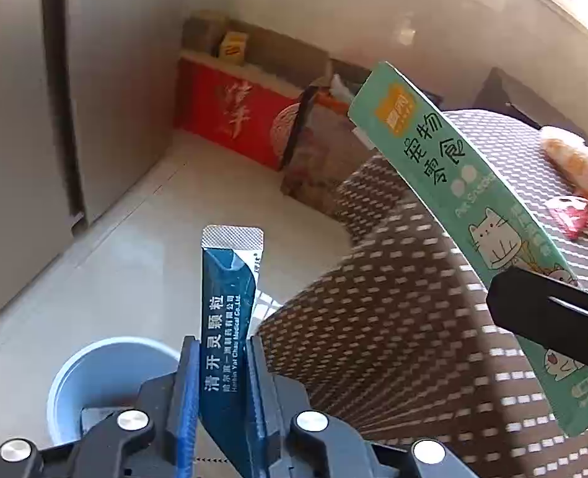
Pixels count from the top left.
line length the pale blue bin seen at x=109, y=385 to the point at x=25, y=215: 41 cm
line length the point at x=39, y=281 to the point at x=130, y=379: 43 cm
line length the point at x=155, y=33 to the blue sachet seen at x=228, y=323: 98 cm
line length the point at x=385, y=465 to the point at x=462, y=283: 14 cm
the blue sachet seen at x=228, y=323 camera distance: 11 cm
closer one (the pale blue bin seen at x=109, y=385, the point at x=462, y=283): The point at x=462, y=283
